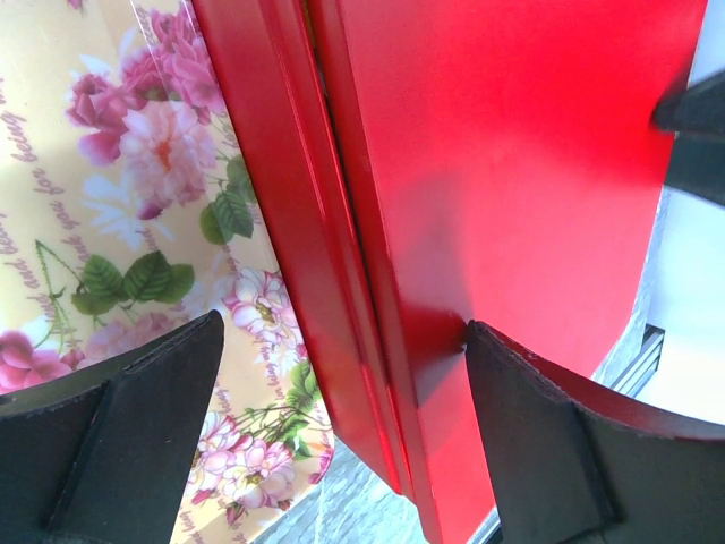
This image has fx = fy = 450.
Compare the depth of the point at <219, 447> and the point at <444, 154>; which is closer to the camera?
the point at <444, 154>

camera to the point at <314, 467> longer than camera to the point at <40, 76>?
yes

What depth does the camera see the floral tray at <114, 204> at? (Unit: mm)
about 133 mm

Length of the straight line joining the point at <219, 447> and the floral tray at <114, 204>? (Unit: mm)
about 109 mm

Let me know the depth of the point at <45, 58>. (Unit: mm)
about 113 mm

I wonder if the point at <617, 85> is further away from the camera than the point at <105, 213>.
yes

